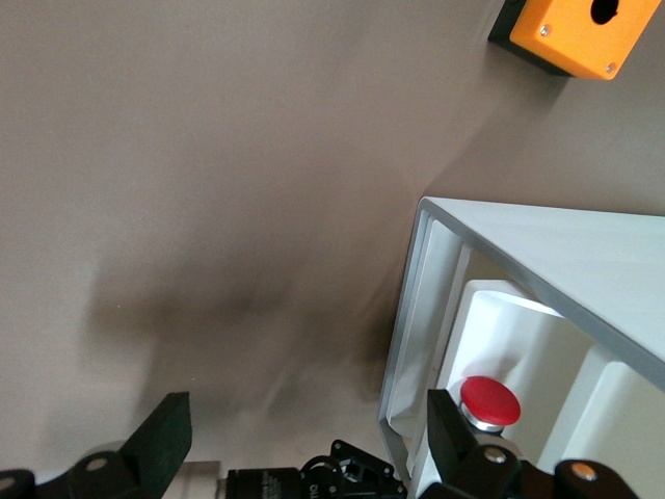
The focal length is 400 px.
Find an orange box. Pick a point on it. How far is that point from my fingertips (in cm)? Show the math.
Where the fingertips would meet: at (308, 397), depth ≈ 16.4 cm
Orange box: at (566, 31), depth ≈ 27.2 cm
Forward = object depth - fingertip depth = 27.2 - 16.4 = 10.8 cm
Right of the fingertips ≈ 16.9 cm
Down from the fingertips ≈ -21.0 cm
Total distance = √(forward² + right² + down²) = √(10.8² + 16.9² + (-21.0)²) = 29.0 cm
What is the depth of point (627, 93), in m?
0.367
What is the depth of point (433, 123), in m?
0.346
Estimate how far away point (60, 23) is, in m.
0.270
